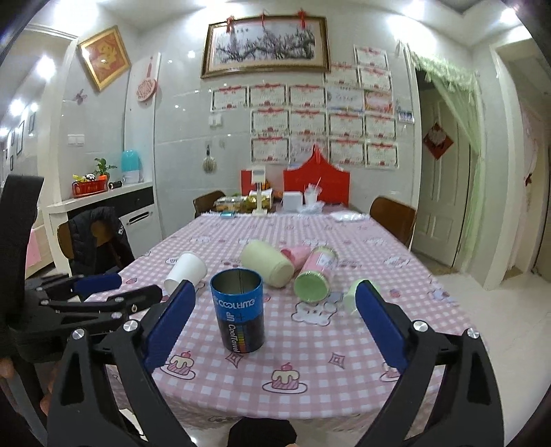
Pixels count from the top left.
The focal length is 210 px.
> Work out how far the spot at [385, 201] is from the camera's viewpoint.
The depth is 1047 millimeters.
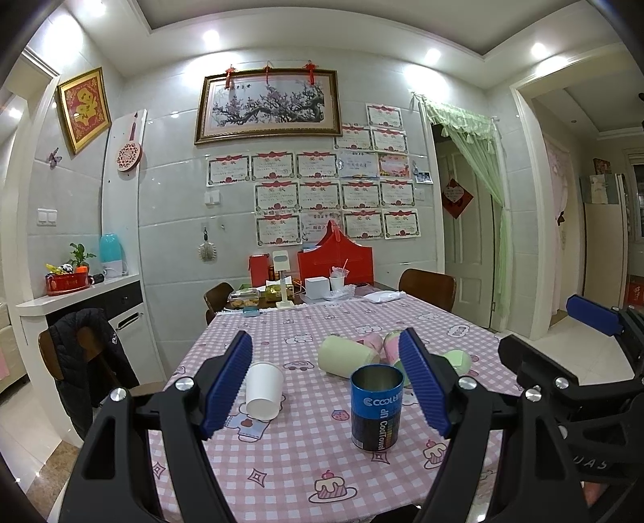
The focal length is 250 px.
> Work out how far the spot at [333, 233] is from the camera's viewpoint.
The depth is 1338 millimeters.
